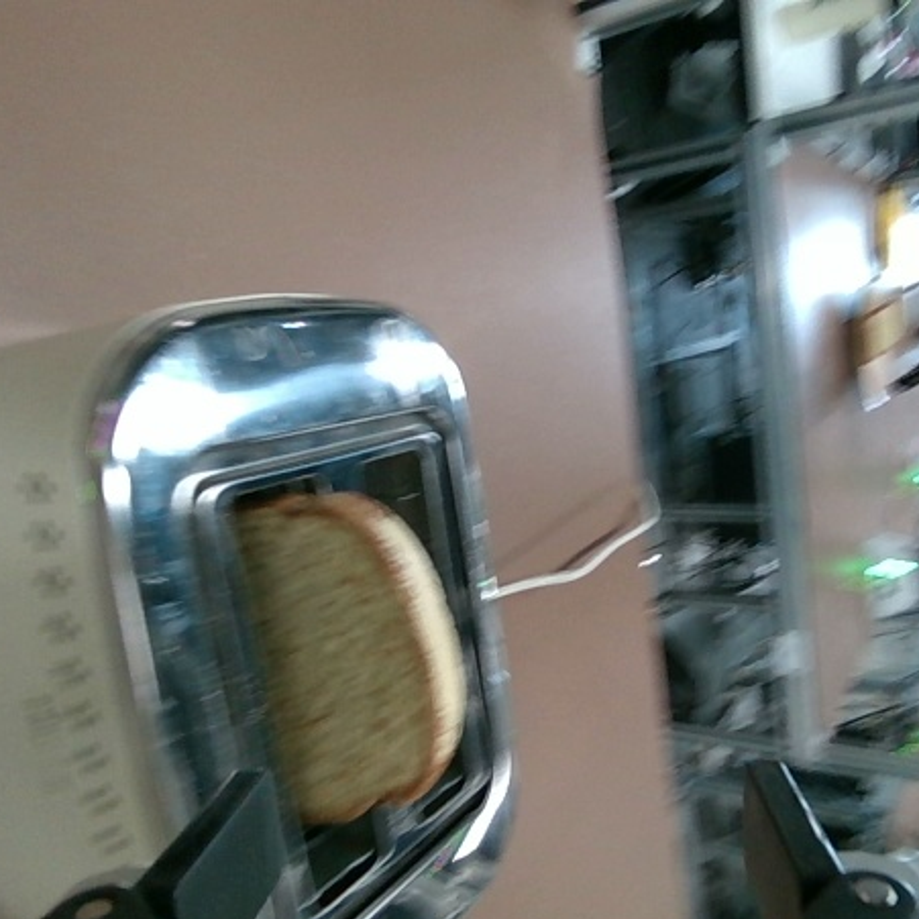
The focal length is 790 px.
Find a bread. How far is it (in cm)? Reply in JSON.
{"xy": [359, 642], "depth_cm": 23.9}
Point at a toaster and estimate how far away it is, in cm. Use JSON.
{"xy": [86, 691], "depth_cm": 21.5}
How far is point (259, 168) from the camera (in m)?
0.440
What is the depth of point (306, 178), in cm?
47.0
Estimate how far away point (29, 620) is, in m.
0.225
